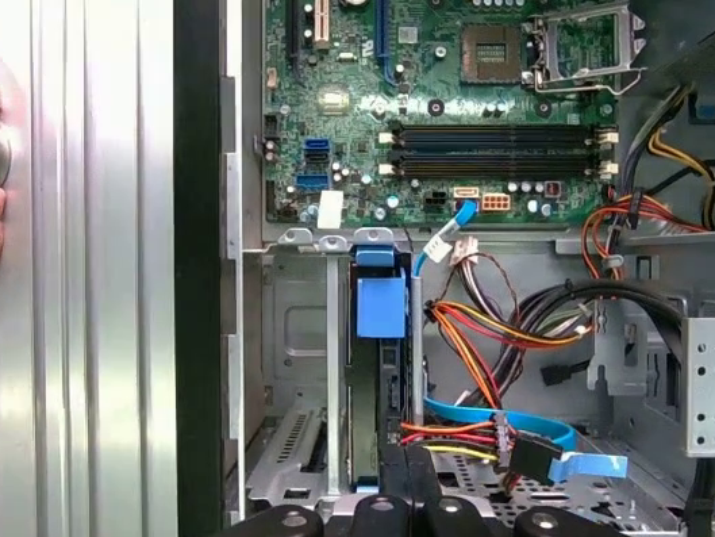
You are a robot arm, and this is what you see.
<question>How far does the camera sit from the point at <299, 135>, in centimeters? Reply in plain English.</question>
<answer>The estimated depth of the point at <299, 135> from the camera is 38.3 cm.</answer>
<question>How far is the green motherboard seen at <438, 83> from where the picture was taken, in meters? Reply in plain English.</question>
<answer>In this image, the depth of the green motherboard seen at <438, 83> is roughly 0.380 m.</answer>
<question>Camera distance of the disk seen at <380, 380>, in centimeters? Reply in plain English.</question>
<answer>The depth of the disk seen at <380, 380> is 24.6 cm.</answer>
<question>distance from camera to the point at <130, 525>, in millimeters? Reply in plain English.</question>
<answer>From the viewpoint of this photo, the point at <130, 525> is 416 mm away.</answer>
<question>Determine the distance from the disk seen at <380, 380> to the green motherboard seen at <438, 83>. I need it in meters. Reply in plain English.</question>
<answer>The actual distance between the disk seen at <380, 380> and the green motherboard seen at <438, 83> is close to 0.233 m.</answer>
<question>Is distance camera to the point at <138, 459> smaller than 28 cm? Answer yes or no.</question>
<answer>no</answer>
